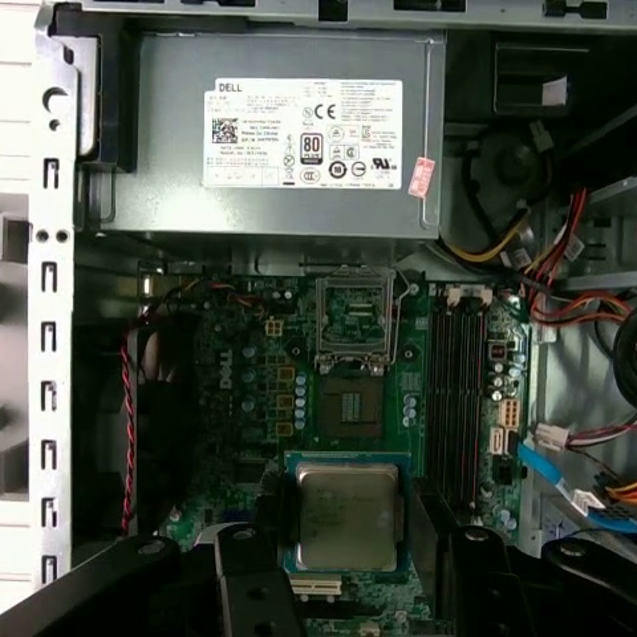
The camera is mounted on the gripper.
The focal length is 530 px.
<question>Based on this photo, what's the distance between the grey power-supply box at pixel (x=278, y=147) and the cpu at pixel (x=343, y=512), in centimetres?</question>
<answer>It's about 13.7 cm.</answer>
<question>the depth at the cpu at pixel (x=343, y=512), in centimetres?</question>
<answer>15.6 cm.</answer>
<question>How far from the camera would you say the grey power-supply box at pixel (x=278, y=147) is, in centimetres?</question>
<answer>20.6 cm or so.</answer>
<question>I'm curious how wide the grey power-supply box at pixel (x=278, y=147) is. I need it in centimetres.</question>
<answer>Probably around 7.9 cm.</answer>
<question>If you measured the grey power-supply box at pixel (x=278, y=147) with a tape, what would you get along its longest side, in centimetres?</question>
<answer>11.8 cm end to end.</answer>
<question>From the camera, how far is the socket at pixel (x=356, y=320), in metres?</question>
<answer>0.349 m from the camera.</answer>
